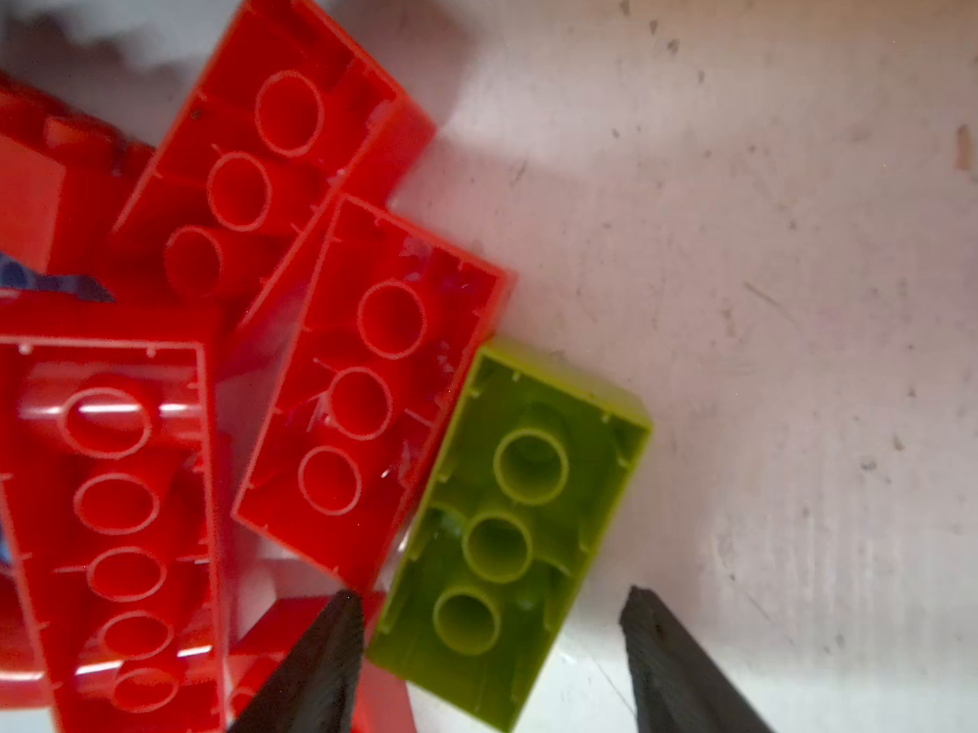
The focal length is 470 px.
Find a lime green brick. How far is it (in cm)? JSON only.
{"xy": [513, 533], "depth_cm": 9.6}
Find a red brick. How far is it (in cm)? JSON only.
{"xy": [373, 379], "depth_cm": 9.5}
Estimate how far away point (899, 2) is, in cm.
8.5
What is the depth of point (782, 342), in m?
0.096
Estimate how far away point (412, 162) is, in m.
0.101
